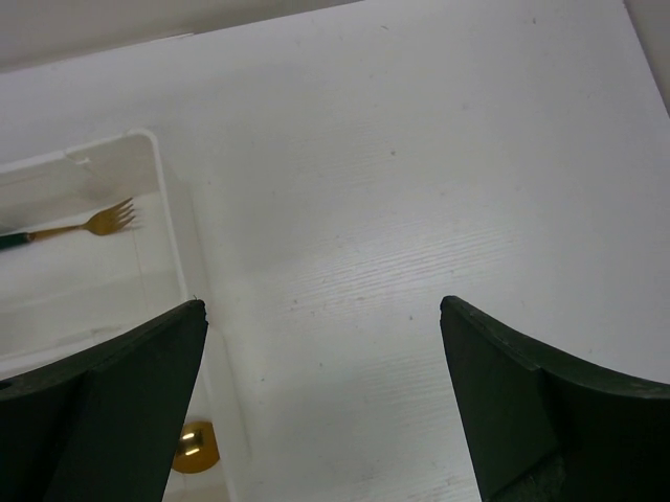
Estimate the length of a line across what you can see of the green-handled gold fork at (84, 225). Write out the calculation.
True size ≈ 11.7 cm
Endpoints: (12, 247), (132, 212)
Size in pixels = sqrt((132 - 12)^2 + (247 - 212)^2) = 125 px
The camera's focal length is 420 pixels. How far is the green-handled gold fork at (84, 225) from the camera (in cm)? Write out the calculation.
Distance from the camera = focal length * true size / size in pixels = 420 * 11.7 / 125 = 39.3 cm
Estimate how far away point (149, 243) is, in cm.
37.4
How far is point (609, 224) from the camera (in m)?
0.367
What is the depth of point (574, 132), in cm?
38.6
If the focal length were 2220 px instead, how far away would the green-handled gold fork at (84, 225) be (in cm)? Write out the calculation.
Distance from the camera = focal length * true size / size in pixels = 2220 * 11.7 / 125 = 207.8 cm
